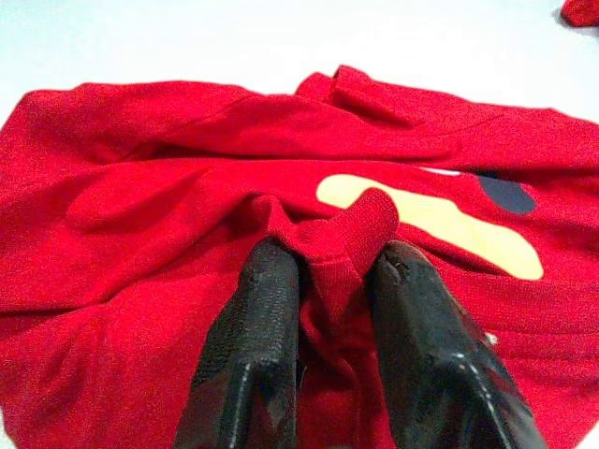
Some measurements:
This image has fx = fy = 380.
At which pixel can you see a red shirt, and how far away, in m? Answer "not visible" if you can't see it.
<336, 235>, 0.084m

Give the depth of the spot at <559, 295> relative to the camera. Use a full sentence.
The depth of the spot at <559, 295> is 0.113m.

